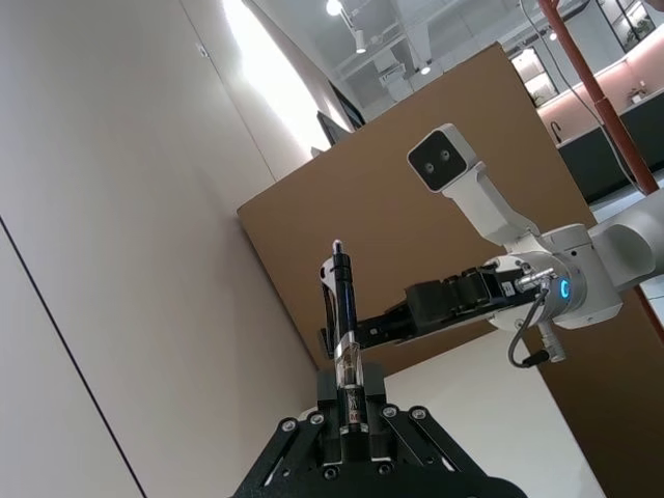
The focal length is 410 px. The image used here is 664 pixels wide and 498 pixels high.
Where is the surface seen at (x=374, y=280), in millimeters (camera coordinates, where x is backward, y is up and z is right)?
(-699, -65, 69)

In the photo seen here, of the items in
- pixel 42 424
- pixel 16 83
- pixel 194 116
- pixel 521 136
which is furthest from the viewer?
pixel 194 116

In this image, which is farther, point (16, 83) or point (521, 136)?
point (521, 136)

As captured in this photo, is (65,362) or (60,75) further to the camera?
(60,75)

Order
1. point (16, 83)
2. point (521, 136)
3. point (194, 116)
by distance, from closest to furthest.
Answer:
point (16, 83) < point (521, 136) < point (194, 116)

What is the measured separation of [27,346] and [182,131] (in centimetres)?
48.5

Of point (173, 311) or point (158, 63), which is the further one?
point (158, 63)

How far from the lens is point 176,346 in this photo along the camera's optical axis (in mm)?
491

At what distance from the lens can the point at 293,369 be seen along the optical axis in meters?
0.701

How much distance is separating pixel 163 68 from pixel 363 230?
0.494m

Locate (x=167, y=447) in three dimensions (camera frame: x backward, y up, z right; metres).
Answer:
(-0.416, -0.211, -0.171)

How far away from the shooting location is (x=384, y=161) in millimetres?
683

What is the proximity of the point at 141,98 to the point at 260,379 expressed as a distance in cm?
49.0

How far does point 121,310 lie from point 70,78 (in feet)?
1.069

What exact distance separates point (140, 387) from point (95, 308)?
3.67 inches

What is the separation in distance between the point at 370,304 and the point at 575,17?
367.0cm

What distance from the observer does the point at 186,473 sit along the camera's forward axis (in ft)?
1.388

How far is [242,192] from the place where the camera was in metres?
0.839

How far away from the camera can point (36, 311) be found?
36.1 centimetres

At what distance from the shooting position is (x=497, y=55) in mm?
624

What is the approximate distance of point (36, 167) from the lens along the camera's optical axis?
0.426 metres

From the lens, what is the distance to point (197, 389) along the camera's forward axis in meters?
0.489

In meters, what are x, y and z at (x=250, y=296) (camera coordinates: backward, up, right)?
(-0.686, -0.090, -0.139)
